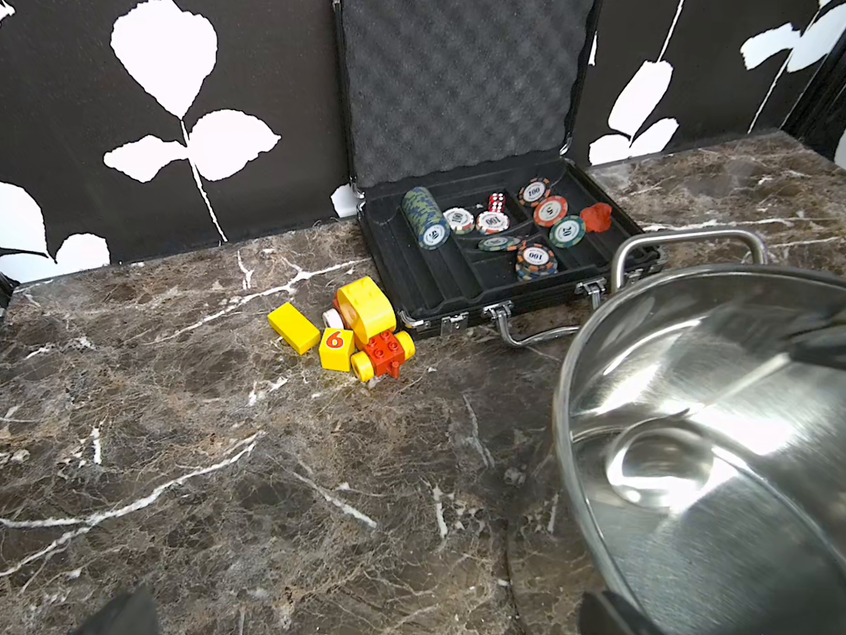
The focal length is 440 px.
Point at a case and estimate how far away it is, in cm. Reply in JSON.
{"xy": [465, 57], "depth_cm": 49.0}
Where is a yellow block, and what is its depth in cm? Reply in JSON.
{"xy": [294, 327], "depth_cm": 46.8}
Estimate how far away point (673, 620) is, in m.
0.31
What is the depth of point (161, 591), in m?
0.34
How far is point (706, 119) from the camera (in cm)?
66.7
